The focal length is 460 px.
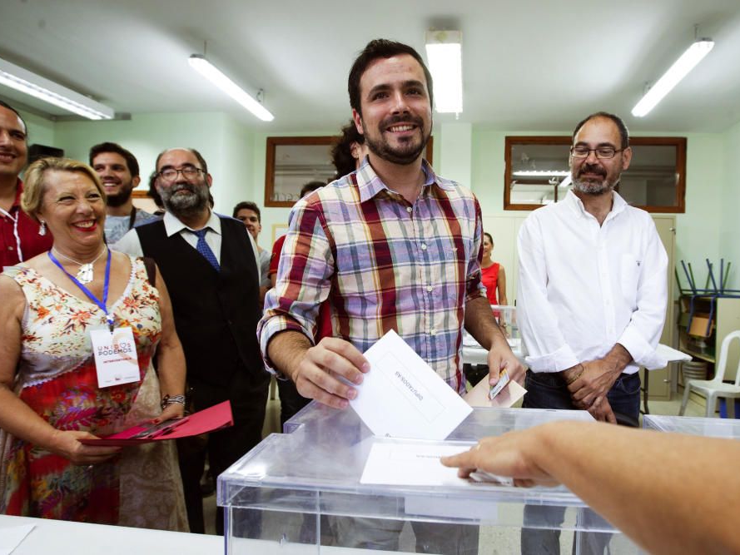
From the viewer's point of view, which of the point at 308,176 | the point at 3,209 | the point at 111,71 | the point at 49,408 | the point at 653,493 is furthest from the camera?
the point at 308,176

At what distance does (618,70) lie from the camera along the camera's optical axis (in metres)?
4.32

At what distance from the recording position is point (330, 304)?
3.94 feet

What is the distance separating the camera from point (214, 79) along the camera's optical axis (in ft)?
13.7

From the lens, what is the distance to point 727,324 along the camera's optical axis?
5003mm

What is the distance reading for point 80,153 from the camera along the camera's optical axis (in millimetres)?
6036

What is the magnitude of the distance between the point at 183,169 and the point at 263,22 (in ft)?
6.79

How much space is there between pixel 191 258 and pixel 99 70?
369 centimetres

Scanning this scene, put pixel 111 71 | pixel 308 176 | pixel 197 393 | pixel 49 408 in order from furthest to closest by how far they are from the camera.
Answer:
pixel 308 176 → pixel 111 71 → pixel 197 393 → pixel 49 408

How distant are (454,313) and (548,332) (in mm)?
614

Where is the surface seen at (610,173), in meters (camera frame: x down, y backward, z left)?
(-0.39, -1.79, -0.91)

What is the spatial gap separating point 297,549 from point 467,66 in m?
4.44

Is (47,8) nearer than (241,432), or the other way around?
(241,432)

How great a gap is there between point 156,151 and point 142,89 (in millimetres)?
996

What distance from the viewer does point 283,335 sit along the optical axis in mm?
1027

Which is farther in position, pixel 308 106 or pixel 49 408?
pixel 308 106

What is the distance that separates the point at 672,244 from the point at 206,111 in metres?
5.80

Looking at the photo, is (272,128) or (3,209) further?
(272,128)

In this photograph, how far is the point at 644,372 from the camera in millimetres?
5034

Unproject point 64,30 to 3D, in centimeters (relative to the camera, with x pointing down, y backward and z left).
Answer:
(-201, -368, 248)

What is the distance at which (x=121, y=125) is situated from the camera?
229 inches

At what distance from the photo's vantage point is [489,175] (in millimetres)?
6196

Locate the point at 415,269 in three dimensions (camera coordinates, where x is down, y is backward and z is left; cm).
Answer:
(-2, -118, -12)
